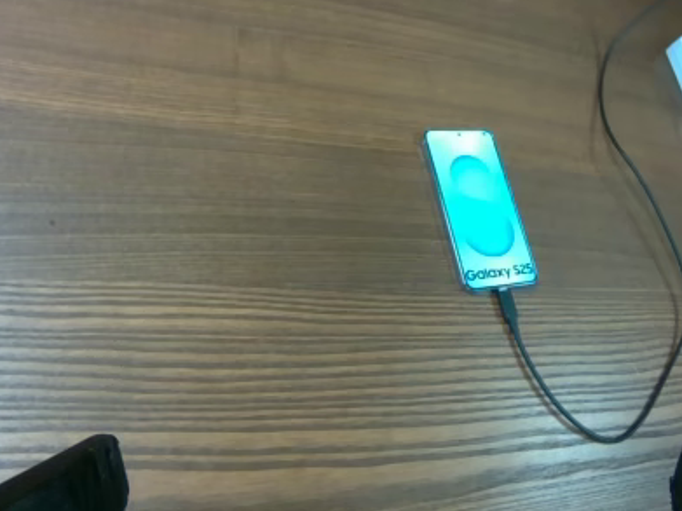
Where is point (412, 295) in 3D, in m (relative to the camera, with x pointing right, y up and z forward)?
(0.054, -0.030, 0.420)

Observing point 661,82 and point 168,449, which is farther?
point 661,82

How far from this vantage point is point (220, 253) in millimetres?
390

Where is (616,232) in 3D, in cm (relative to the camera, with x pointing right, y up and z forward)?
(25.9, 2.2, 50.6)

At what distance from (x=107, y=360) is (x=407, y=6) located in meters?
0.41

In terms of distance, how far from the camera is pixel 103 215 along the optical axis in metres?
0.38

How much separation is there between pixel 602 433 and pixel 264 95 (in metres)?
0.38

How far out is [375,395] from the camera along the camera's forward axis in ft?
1.25

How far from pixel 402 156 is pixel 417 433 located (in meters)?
0.22

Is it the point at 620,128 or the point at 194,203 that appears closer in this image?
the point at 194,203

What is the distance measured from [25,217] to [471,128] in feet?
1.15

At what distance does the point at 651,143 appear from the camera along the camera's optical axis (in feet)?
1.88

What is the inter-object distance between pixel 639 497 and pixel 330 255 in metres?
0.30

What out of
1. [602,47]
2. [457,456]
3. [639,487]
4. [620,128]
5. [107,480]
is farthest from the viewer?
[602,47]

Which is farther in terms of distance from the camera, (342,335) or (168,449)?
(342,335)

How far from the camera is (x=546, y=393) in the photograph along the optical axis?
419 mm

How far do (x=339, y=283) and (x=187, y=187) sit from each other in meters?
0.12

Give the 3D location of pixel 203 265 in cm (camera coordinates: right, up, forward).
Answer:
(-8.9, -0.7, 38.4)

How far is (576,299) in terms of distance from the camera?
0.46 metres

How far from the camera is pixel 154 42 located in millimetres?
441

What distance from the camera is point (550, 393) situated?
1.378 ft

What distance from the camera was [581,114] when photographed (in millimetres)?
556

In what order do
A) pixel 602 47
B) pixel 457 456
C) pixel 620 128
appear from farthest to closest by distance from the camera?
1. pixel 602 47
2. pixel 620 128
3. pixel 457 456
